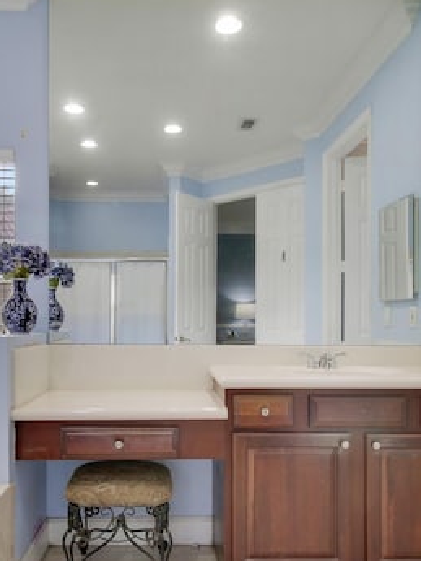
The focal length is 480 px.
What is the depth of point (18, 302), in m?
2.01
